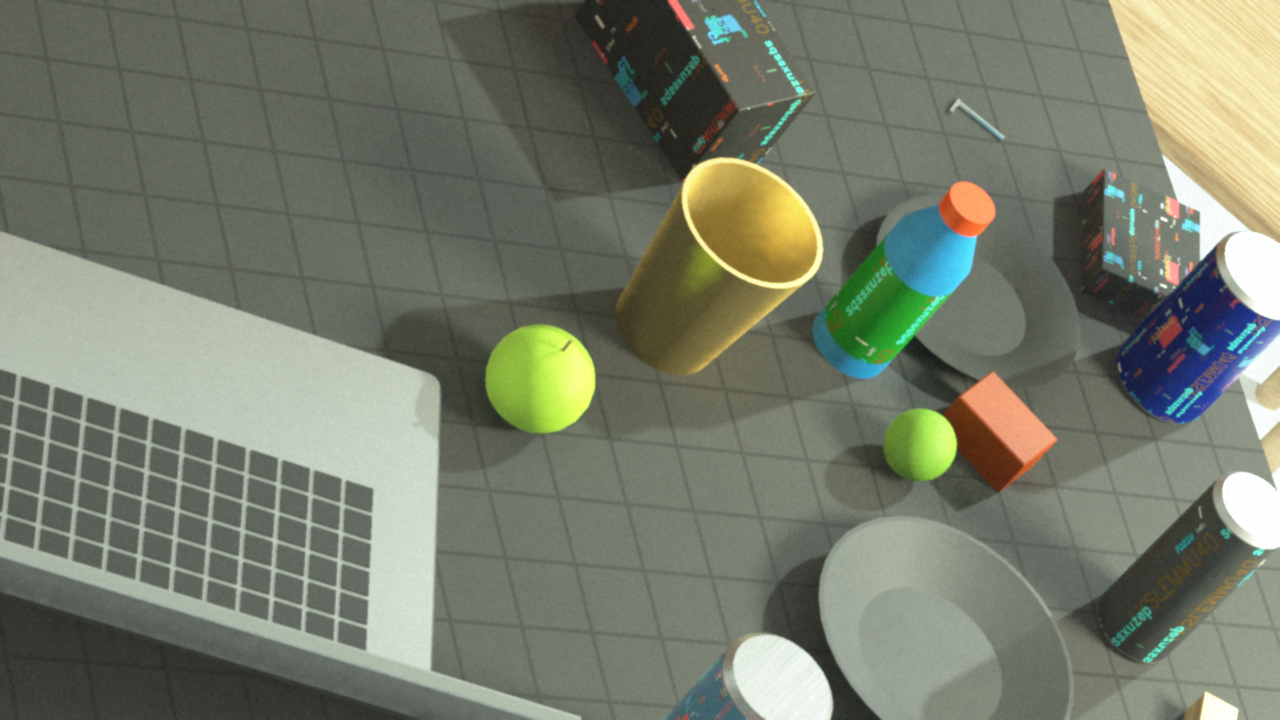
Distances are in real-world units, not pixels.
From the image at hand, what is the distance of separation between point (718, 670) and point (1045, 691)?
0.318m

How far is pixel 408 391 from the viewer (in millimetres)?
2723

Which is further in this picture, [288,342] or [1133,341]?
[1133,341]

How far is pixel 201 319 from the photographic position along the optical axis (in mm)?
2679

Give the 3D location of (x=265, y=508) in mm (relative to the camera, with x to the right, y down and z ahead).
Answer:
(-201, 80, 2622)

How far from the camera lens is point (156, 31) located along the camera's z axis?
9.218 ft

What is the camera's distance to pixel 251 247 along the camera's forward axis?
2.746m

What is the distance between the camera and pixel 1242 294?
2949 millimetres

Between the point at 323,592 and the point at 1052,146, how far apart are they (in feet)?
2.413

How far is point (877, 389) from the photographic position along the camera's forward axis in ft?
9.603

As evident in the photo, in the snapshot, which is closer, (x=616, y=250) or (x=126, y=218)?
(x=126, y=218)

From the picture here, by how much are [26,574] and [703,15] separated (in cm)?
73.6

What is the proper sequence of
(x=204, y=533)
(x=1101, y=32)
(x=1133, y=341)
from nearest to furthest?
1. (x=204, y=533)
2. (x=1133, y=341)
3. (x=1101, y=32)

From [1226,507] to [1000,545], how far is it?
0.155m

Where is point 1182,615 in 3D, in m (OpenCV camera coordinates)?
(0.317, 0.149, 2.858)

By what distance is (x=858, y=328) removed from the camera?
2896 millimetres

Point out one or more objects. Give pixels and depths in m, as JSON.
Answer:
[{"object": "laptop", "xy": [223, 486], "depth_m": 2.615}, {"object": "bottle", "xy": [902, 282], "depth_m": 2.862}]

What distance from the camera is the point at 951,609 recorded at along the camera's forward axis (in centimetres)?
284.2
